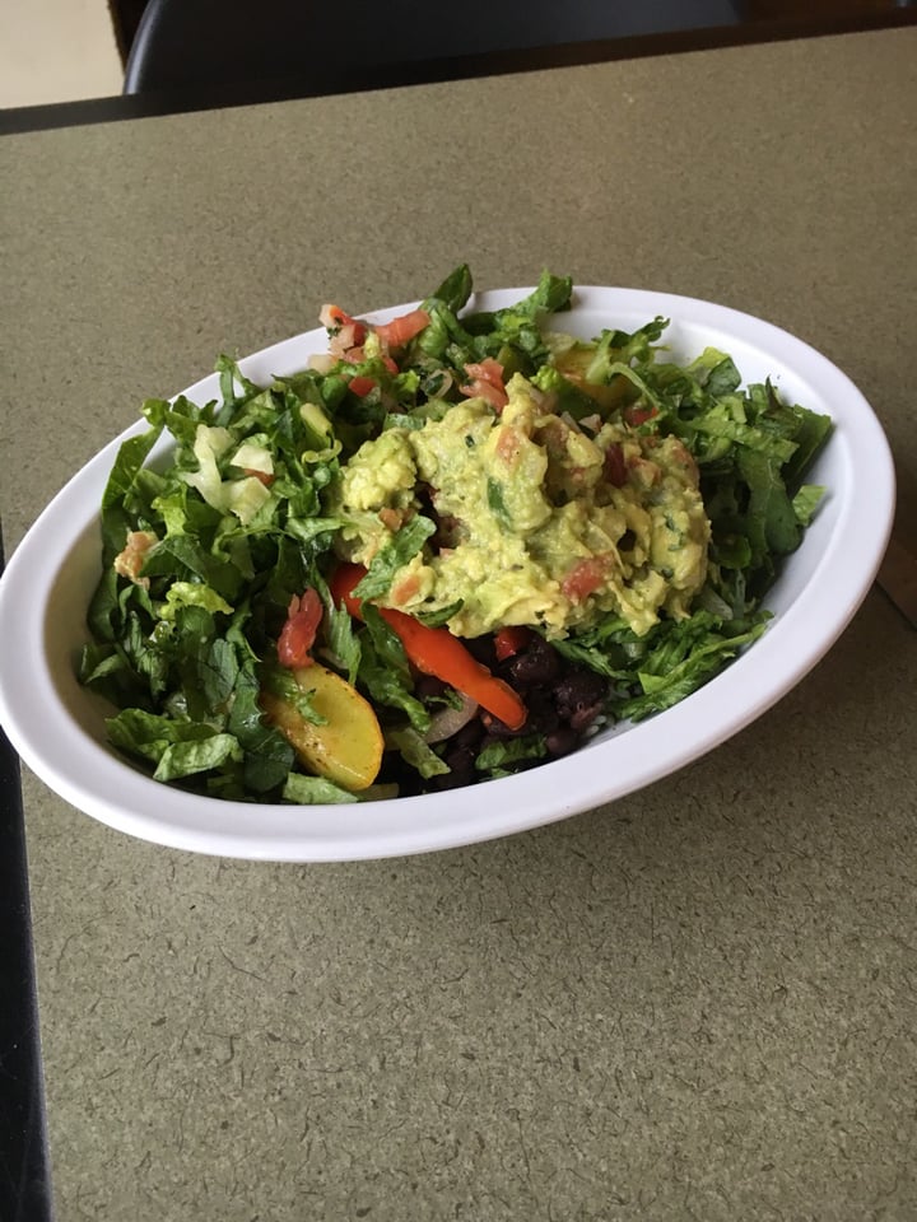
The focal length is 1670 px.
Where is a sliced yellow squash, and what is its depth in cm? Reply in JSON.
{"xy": [339, 730], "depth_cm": 42.4}
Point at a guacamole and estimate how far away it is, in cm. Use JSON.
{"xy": [529, 517], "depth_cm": 40.6}
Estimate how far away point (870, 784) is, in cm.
43.9
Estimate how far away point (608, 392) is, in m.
0.473
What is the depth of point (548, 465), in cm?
41.3
